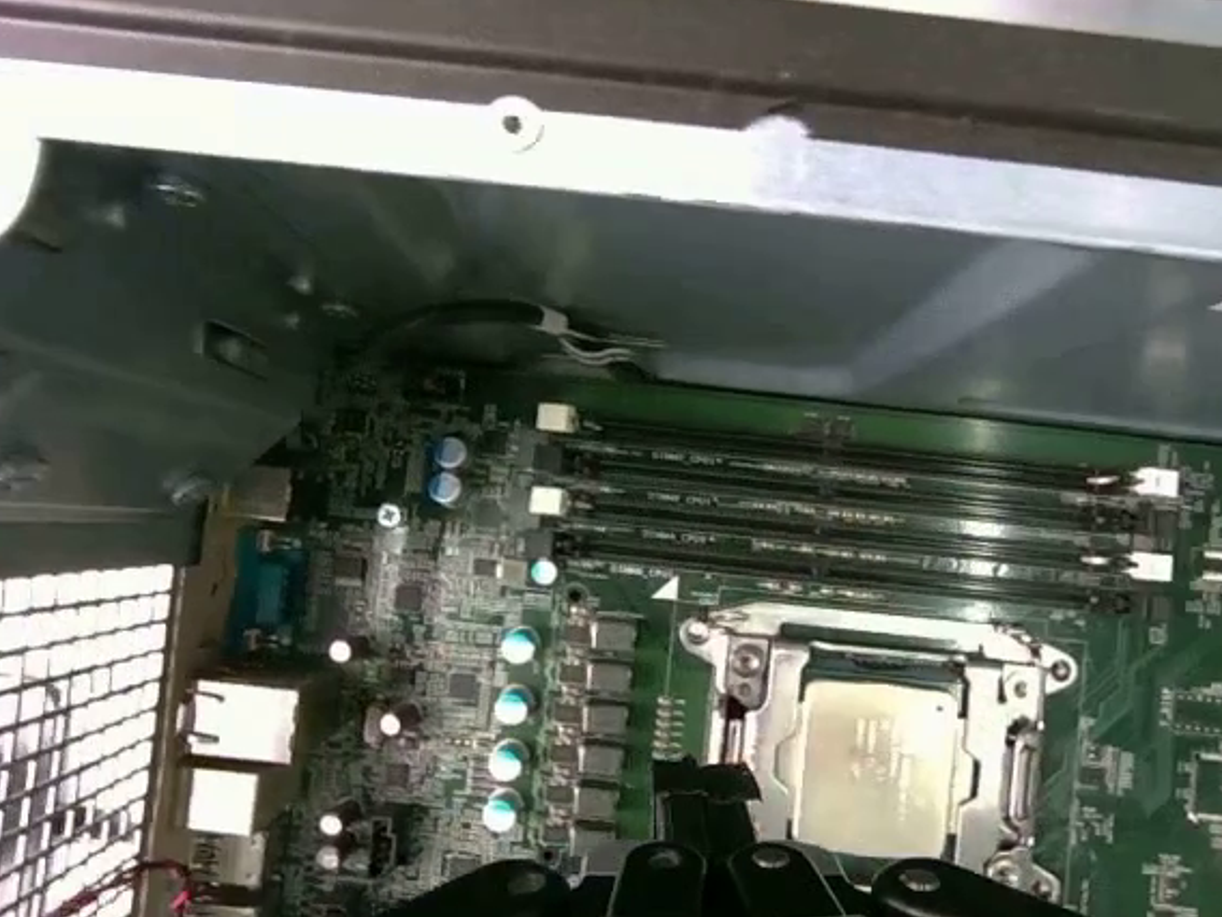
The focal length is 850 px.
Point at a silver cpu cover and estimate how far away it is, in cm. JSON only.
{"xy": [898, 752], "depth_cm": 20.9}
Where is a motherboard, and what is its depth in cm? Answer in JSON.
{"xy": [1027, 655], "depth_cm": 21.5}
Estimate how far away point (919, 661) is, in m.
0.21
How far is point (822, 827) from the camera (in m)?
0.21
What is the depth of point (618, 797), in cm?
21.5
